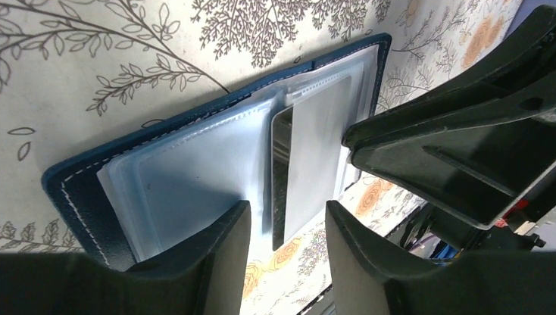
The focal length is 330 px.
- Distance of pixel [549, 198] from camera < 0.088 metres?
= No.
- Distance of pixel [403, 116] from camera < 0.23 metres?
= Yes.
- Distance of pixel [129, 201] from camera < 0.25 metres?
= Yes.
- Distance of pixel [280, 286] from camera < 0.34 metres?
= Yes.
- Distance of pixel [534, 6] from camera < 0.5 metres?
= Yes.
